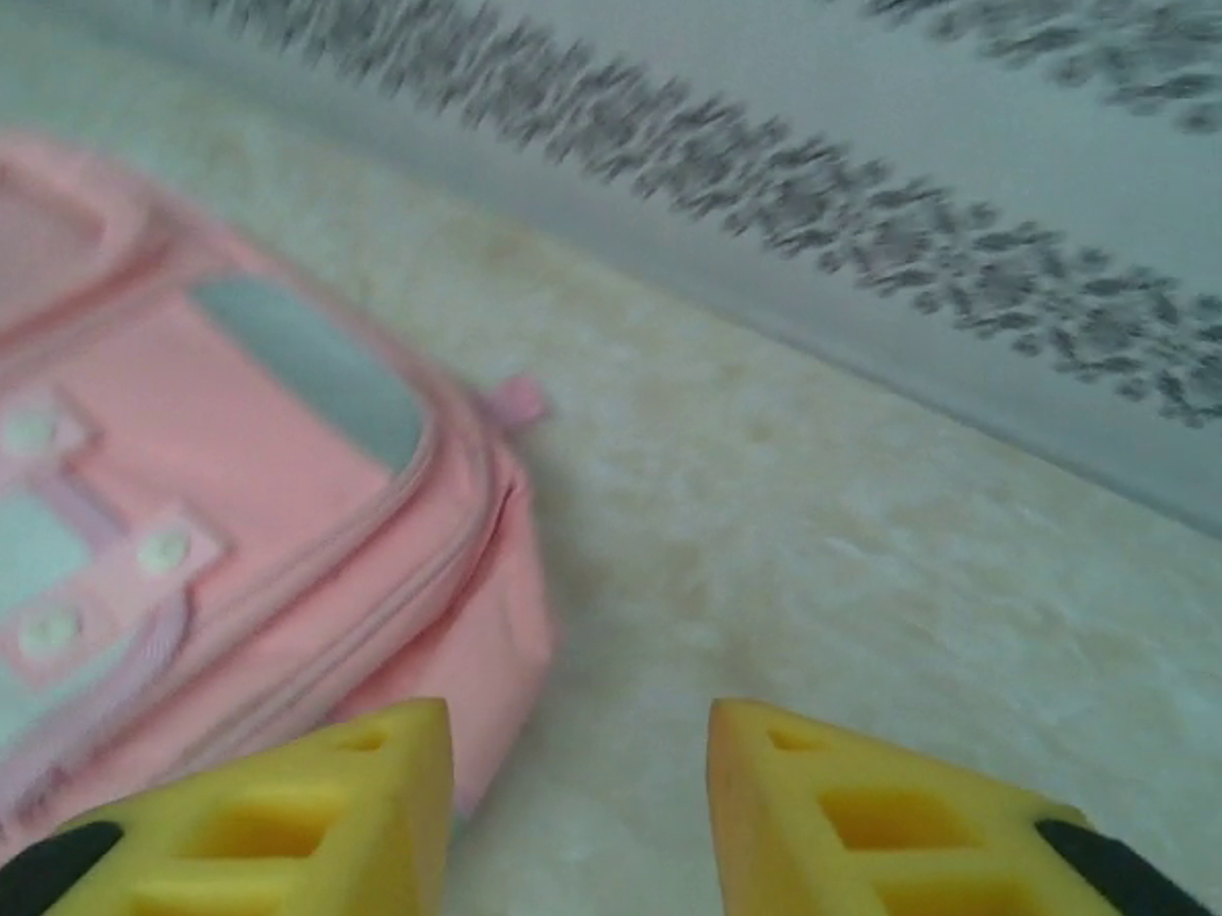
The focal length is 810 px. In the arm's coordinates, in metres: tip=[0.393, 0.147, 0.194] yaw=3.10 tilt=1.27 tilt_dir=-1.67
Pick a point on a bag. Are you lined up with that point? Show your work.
Bag: at (226, 469)
Where the gripper would land if it went straight down: below the image
Error right in the image ≈ -0.092 m
Error up in the image ≈ 0.133 m
Image right, in the arm's axes = (cos(yaw), sin(yaw)) = (cos(3.10), sin(3.10)) = (-0.999, 0.042)
Image up, in the arm's axes = (-sin(yaw), cos(yaw)) = (-0.042, -0.999)
Move = error right * image right + error up * image up = -0.092 * (-0.999, 0.042) + 0.133 * (-0.042, -0.999) = (0.086, -0.137) m
Goal = tip + move = (0.393, 0.147) + (0.086, -0.137) = (0.479, 0.010) m
Distance to move = sqrt(0.086^2 + (-0.137)^2) = 0.162 m
Lined up (within 0.02 m)? 0.162 >= 0.02, so no
